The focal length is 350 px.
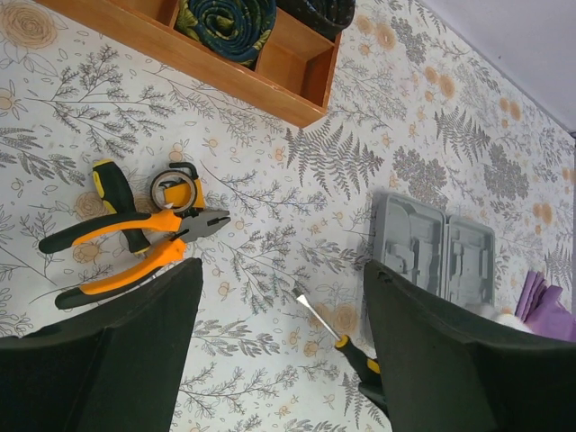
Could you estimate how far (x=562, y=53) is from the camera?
24.82 inches

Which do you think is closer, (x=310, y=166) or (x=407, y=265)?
(x=310, y=166)

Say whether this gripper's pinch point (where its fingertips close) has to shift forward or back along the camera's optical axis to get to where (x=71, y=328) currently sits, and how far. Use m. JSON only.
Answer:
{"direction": "back", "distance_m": 0.075}

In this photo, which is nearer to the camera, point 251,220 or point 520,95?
point 251,220

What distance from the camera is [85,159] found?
0.301 metres

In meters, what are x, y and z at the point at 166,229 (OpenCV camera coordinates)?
(-0.107, 0.008, 0.301)

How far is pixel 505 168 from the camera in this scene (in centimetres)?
65.0

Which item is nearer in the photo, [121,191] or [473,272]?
[121,191]

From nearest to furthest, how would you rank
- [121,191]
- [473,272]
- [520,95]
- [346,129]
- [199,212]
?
[121,191]
[199,212]
[346,129]
[473,272]
[520,95]

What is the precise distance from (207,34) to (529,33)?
591 mm

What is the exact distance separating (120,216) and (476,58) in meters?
0.671

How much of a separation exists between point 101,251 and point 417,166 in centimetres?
43.0

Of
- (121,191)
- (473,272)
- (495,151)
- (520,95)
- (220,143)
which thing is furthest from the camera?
(520,95)

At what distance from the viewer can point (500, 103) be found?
667 mm

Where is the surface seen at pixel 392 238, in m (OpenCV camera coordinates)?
(0.139, 0.024, 0.473)

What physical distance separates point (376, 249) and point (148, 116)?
30.3 cm

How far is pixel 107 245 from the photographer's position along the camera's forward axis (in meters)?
0.304

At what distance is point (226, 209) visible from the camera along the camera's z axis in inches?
14.29

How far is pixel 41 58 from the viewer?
0.961 ft

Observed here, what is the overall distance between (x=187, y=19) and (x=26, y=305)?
271mm

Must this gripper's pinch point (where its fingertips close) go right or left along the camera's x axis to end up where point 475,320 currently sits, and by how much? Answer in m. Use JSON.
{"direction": "right", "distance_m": 0.048}

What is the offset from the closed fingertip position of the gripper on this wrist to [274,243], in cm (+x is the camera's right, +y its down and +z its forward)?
(-1.3, 0.7, 23.8)

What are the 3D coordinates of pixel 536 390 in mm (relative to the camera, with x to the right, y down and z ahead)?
(36, 25, 51)

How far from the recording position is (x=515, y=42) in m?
0.627

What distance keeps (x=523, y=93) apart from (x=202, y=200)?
72.5 cm

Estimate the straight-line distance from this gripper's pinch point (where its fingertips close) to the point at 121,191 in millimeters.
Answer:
202

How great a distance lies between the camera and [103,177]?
0.286 m
